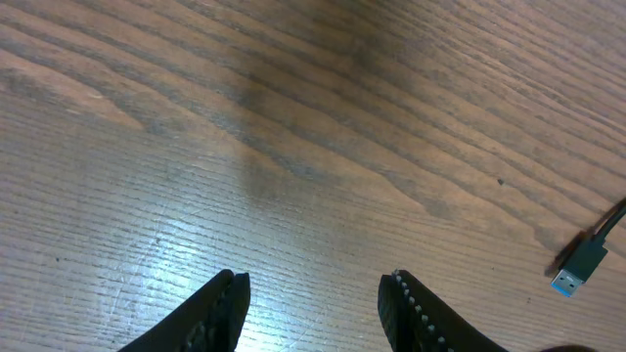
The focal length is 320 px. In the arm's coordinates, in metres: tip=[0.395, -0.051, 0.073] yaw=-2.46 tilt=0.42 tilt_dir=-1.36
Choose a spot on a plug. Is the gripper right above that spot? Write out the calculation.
Plug: pixel (579, 265)
Going straight down, the gripper lands at: (284, 224)
Error right in the image ≈ 0.189 m
Error up in the image ≈ -0.030 m
Image right, in the arm's axes = (cos(yaw), sin(yaw)) = (cos(-2.46), sin(-2.46)) = (-0.777, -0.630)
Image up, in the arm's axes = (-sin(yaw), cos(yaw)) = (0.630, -0.777)
Move = error right · image right + error up · image up = 0.189 · (-0.777, -0.630) + (-0.030) · (0.630, -0.777) = (-0.166, -0.096) m
Goal = tip + move = (0.395, -0.051) + (-0.166, -0.096) = (0.229, -0.147) m
Distance to move = √((-0.166)² + (-0.096)²) = 0.192 m
Lined up (within 0.02 m)? 0.192 ≥ 0.02, so no
